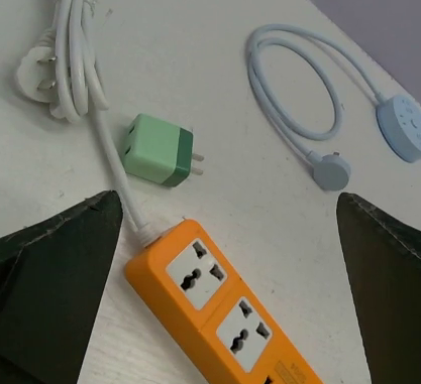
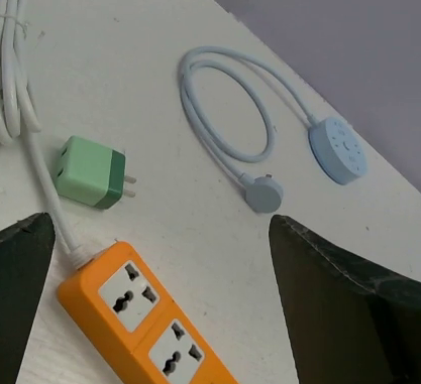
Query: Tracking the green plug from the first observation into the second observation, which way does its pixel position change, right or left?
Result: left
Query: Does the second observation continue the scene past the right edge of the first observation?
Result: yes
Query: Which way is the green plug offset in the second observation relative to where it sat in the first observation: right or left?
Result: left
